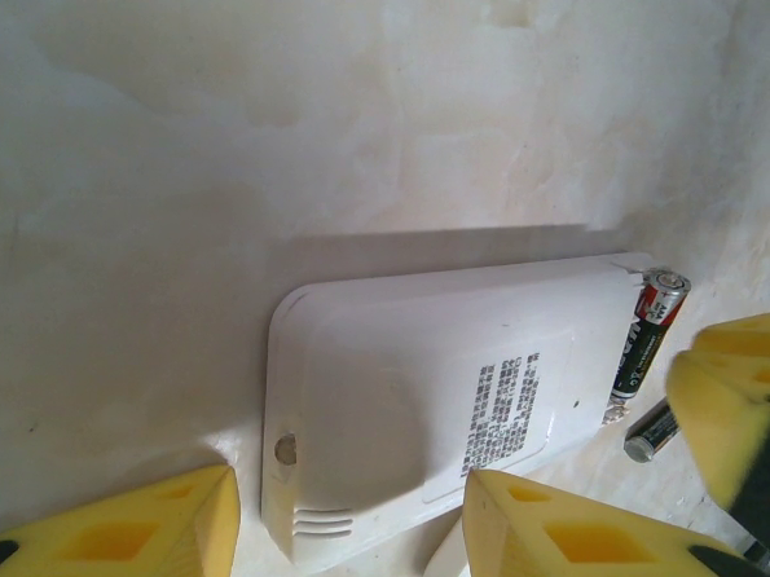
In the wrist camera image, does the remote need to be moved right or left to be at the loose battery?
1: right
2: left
1
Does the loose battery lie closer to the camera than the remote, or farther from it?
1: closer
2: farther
2
